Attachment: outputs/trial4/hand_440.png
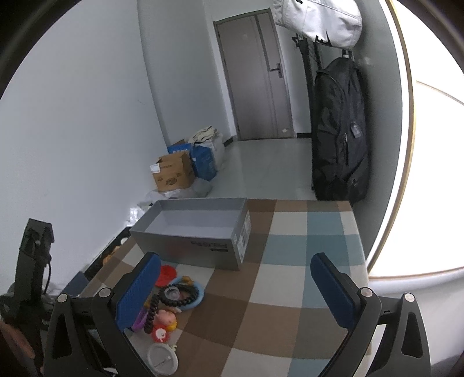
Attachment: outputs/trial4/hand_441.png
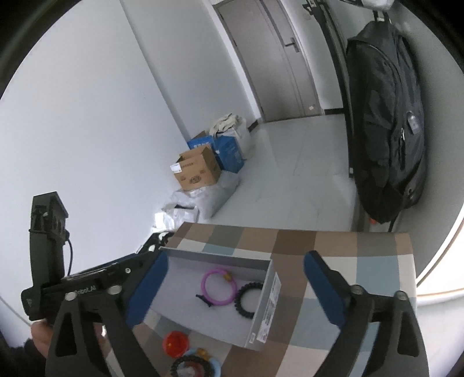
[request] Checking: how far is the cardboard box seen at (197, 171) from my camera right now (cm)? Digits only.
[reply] 109.3
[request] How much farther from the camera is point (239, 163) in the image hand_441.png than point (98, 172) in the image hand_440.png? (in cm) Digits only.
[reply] 61.2
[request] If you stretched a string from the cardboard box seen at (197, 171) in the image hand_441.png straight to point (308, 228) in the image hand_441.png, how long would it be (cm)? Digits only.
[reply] 73.2
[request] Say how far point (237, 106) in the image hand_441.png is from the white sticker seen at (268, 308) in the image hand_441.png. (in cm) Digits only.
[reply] 213.7
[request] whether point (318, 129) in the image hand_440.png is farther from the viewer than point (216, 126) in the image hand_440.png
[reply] No.
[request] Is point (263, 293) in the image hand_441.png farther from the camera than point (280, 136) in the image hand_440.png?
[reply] No.
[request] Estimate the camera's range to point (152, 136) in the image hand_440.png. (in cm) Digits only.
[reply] 119.0
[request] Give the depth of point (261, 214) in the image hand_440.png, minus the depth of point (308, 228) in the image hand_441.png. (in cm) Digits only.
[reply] -43.2
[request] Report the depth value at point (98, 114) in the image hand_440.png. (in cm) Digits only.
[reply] 74.1
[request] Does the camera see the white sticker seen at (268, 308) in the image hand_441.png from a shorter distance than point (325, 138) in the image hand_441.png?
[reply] Yes.
